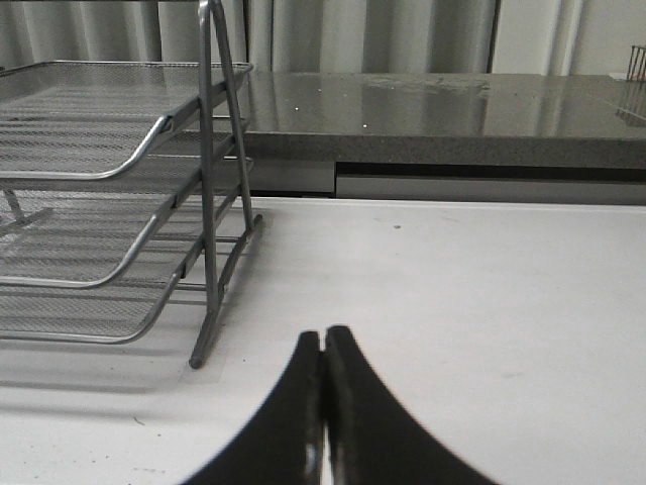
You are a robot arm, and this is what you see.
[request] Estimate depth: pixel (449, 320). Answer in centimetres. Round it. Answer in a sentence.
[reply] The distance between the lens and pixel (449, 320) is 45 centimetres.
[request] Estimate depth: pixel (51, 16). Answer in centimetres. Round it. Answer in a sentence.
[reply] The distance between the lens and pixel (51, 16) is 121 centimetres.
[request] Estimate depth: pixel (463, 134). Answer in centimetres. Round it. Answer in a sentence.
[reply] The distance between the lens and pixel (463, 134) is 65 centimetres.
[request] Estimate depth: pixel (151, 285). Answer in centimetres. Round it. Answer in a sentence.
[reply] The distance between the lens and pixel (151, 285) is 47 centimetres.
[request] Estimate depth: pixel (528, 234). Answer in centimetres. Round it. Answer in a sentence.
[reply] The distance between the lens and pixel (528, 234) is 60 centimetres.
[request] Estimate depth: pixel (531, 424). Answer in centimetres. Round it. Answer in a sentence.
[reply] The distance between the lens and pixel (531, 424) is 34 centimetres.
